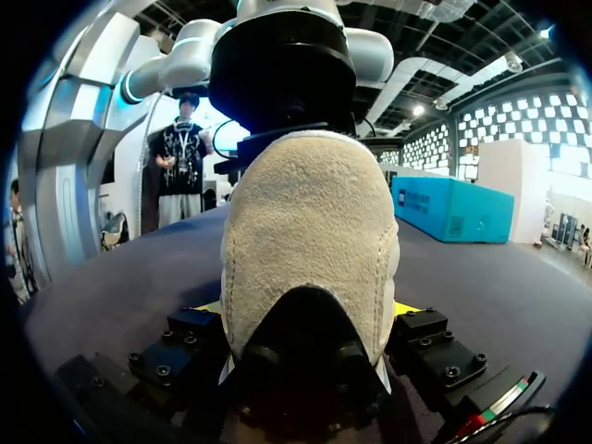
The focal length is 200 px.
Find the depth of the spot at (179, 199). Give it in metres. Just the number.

1.49

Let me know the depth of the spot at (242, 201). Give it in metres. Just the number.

0.07

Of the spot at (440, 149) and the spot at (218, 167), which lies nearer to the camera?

spot at (218, 167)

